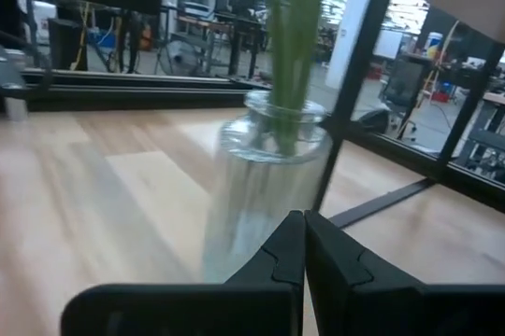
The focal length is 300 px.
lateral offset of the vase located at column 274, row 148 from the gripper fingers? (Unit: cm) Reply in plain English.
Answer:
In the left-right direction, the vase located at column 274, row 148 is displaced from the claw by 1 cm to the left.
